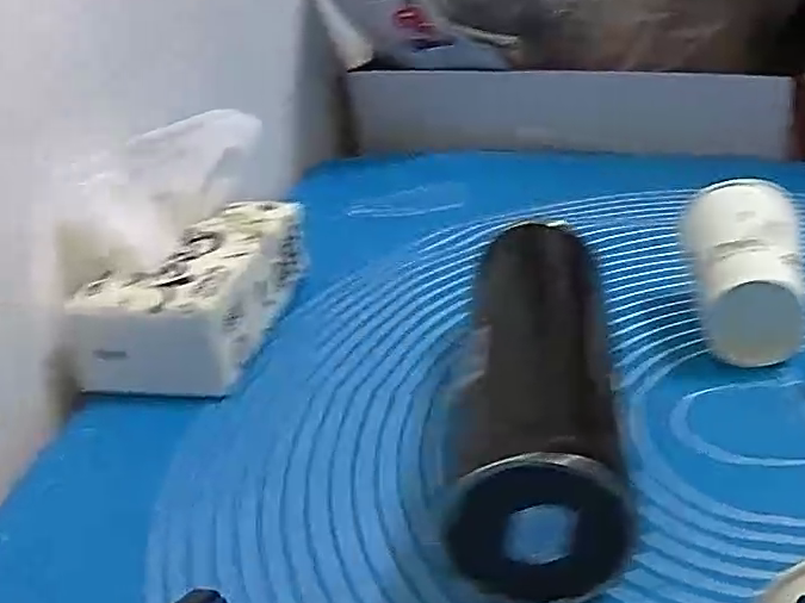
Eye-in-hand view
Imagine arms parked at each side of the frame. Which arm, right or left, would need to stretch more to reach the black flask?
left
Is the black flask less or more of a hazard to an arm working on the right side of the view than to one on the left?
more
